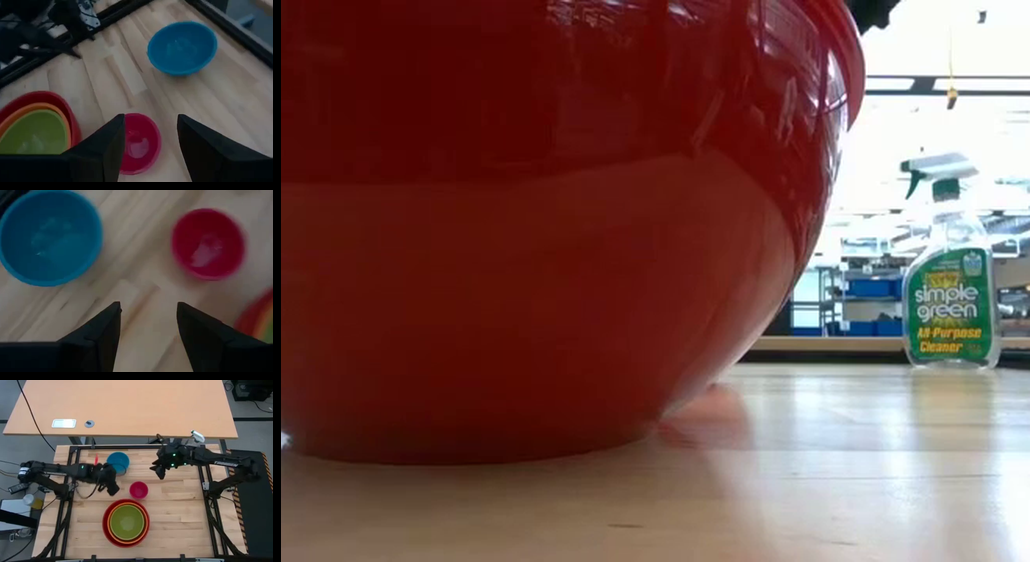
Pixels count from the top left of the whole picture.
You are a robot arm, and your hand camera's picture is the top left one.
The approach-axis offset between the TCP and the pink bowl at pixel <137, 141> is 7.9 in.
